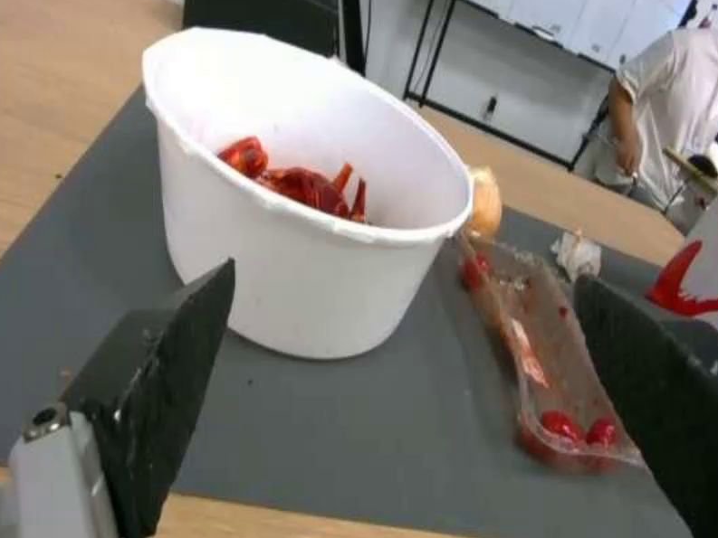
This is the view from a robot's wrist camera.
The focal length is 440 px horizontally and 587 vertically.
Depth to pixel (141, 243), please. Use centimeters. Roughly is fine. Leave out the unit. 31
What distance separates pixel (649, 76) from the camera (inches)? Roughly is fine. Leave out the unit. 75
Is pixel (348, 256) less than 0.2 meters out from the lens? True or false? False
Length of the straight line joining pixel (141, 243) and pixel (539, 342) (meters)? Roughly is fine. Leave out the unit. 0.33
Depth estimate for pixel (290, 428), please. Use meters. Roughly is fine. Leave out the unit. 0.25
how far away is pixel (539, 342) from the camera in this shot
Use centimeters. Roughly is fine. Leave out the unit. 40
